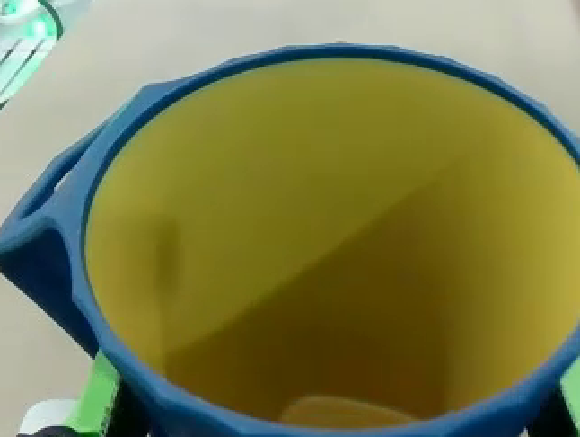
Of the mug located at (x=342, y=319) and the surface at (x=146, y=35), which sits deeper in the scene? The surface at (x=146, y=35).
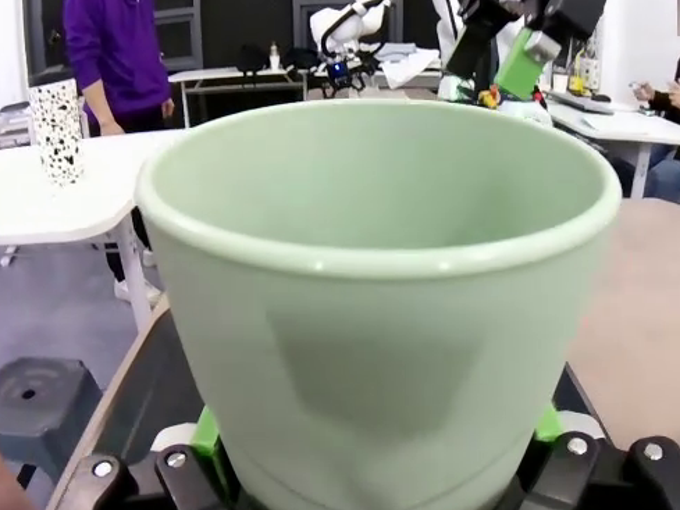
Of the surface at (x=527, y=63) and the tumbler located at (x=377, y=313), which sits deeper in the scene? The surface at (x=527, y=63).
